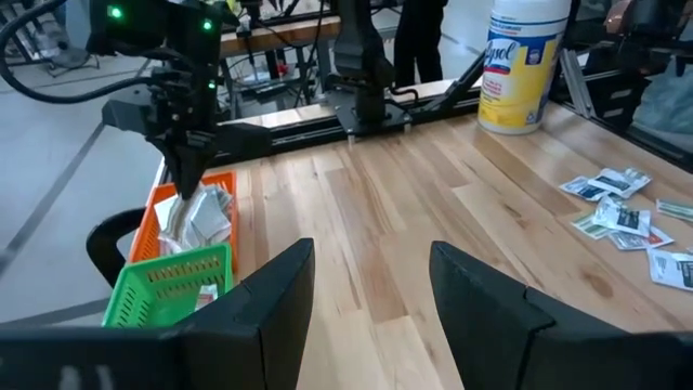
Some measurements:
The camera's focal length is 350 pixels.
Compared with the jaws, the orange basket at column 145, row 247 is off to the left.
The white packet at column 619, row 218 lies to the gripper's right.
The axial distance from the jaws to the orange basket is 10.2 inches.
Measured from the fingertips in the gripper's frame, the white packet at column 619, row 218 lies 12.4 inches to the right, 4.3 inches down and 11.3 inches forward.
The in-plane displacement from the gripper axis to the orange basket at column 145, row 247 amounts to 9.6 inches to the left and 5.3 inches down.
